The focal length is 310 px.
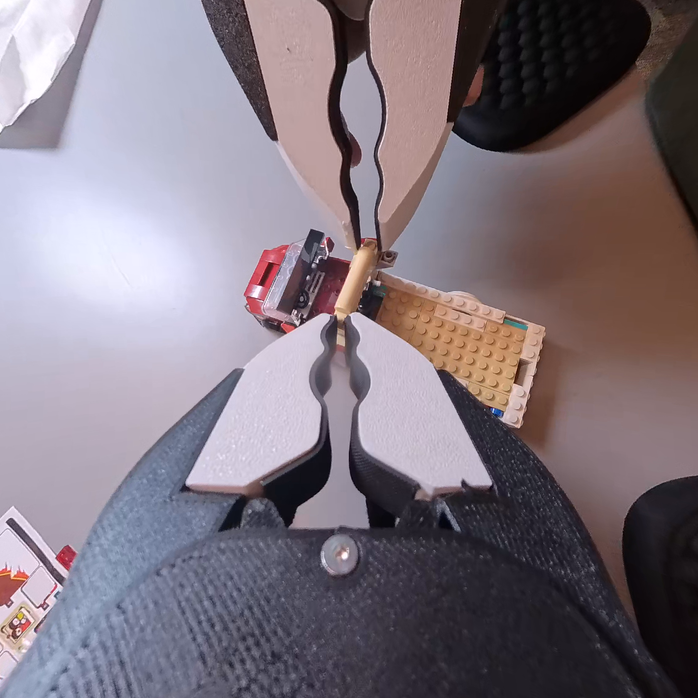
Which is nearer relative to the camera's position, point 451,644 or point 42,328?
point 451,644

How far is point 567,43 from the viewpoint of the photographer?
0.776ft

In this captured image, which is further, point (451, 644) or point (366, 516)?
point (366, 516)

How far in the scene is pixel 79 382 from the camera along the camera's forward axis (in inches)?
8.29

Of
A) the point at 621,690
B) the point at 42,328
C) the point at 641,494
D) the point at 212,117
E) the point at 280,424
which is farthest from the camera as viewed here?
the point at 212,117

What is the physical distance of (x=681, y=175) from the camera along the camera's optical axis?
223 millimetres

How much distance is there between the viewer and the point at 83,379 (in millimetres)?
211

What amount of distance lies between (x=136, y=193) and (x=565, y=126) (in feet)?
1.130

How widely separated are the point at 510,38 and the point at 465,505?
0.341m

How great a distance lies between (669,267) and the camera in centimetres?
22.0

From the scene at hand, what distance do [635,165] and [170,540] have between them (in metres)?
0.353

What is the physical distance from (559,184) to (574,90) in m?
0.069

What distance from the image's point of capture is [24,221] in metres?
0.237

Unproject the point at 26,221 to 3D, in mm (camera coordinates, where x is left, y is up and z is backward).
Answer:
(255, 101, -237)

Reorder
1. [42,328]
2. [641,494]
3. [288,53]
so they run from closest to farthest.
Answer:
[288,53]
[641,494]
[42,328]

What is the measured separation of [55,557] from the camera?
188 mm

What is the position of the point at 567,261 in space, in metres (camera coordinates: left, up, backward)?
(-0.155, 0.062, -0.223)

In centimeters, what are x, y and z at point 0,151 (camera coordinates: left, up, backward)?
(29.4, 16.6, -25.1)

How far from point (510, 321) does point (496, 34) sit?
0.771 ft

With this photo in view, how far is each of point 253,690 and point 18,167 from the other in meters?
0.386

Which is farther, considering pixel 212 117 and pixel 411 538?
pixel 212 117

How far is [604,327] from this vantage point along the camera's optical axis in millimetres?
213

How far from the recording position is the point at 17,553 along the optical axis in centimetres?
18.8
